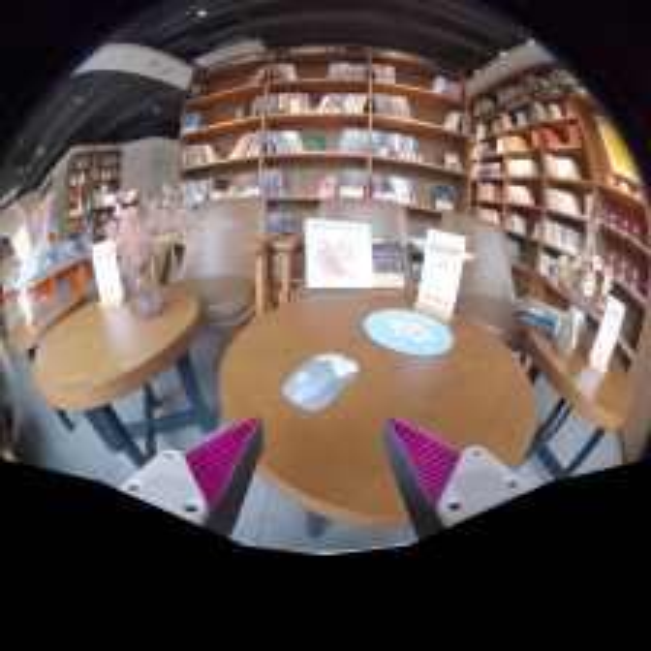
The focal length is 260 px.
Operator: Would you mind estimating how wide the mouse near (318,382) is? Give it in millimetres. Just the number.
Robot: 61
